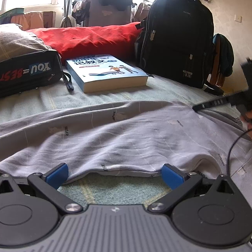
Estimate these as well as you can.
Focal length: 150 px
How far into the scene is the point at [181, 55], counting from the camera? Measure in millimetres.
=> 494 mm, roughly.
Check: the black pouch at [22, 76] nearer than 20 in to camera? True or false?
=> true
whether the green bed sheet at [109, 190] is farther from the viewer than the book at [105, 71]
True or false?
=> false
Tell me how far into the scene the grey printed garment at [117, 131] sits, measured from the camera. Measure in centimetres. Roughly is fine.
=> Around 21 cm.
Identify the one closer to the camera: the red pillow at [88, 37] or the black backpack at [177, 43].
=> That's the black backpack.
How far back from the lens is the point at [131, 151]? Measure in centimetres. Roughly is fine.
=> The camera is 18 cm from the point at [131, 151].
